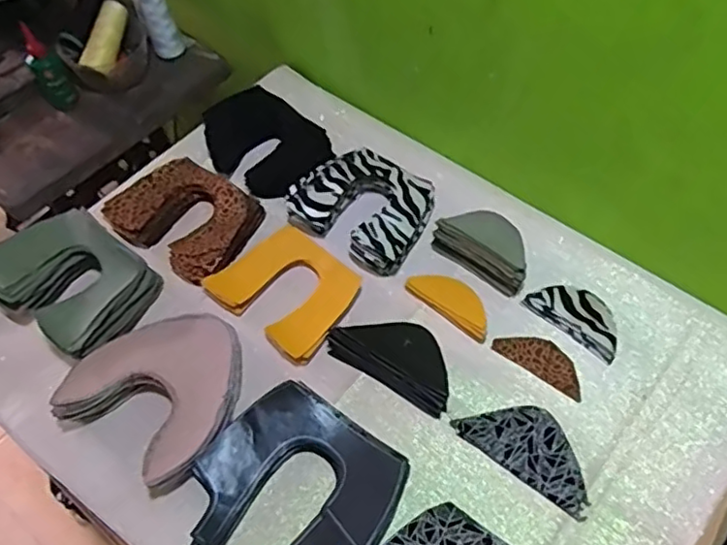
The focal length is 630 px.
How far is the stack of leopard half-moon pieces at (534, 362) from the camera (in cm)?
68.6
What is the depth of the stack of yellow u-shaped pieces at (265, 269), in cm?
71.6
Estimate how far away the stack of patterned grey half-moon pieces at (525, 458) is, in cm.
63.2
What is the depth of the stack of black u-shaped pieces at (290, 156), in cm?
82.9
